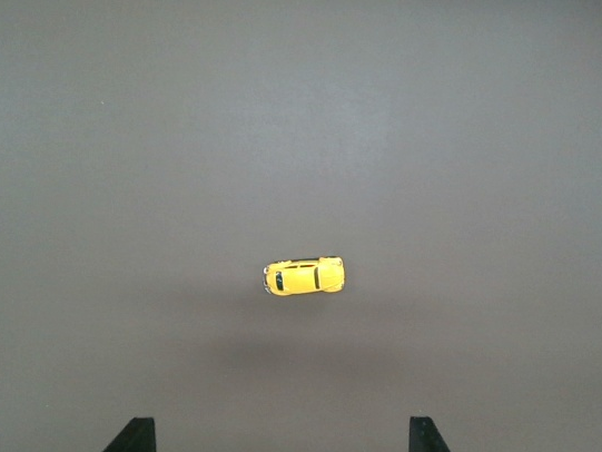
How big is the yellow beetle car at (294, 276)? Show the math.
Real size ≈ 10.9 cm
Opposite edges: (263, 279), (344, 273)
Size in pixels = √((344 - 263)² + (279 - 273)²) = 81 px
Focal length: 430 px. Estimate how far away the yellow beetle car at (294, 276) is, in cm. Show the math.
Depth = focal length · real size / size in pixels = 430 · 10.9 / 81 = 57.9 cm
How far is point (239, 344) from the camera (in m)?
0.62
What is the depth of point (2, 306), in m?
0.61
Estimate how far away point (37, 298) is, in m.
0.61
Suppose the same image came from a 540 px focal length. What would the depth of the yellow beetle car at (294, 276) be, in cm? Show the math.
Depth = focal length · real size / size in pixels = 540 · 10.9 / 81 = 72.7 cm
